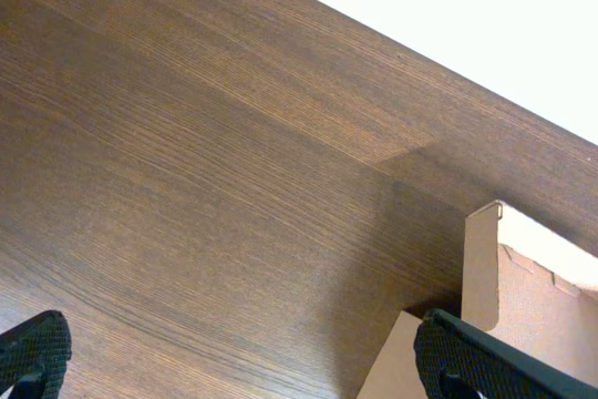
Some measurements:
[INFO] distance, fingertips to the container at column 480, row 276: 30.6 centimetres.
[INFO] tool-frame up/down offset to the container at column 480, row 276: Down by 12.9 centimetres.
